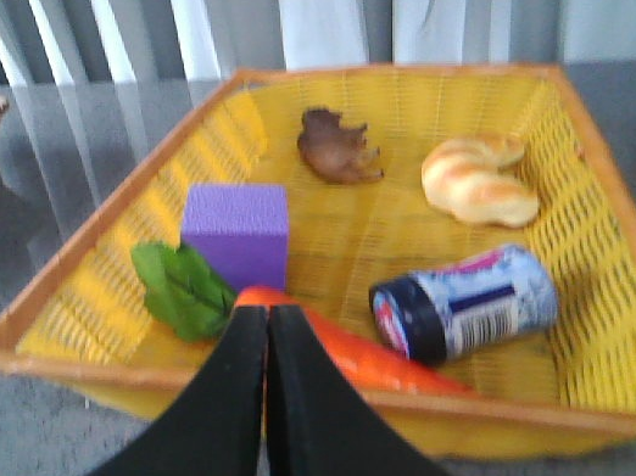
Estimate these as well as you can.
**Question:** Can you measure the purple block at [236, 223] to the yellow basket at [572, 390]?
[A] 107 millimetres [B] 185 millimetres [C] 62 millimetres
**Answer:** B

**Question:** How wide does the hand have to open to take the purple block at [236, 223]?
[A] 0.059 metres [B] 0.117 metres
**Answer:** A

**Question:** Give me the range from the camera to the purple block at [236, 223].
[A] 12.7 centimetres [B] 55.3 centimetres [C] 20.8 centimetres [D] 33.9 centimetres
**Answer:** D

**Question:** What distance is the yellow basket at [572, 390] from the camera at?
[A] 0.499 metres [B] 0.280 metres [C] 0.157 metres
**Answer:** B

